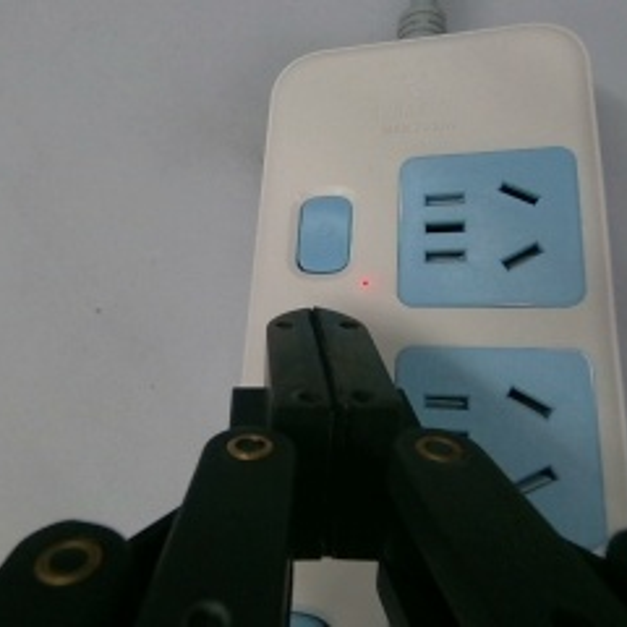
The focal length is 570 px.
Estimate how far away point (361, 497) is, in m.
0.075
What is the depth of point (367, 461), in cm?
7.4
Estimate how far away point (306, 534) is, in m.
0.077
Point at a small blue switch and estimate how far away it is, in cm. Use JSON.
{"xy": [322, 233], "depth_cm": 12.2}
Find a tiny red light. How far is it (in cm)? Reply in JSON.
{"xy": [367, 283], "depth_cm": 11.6}
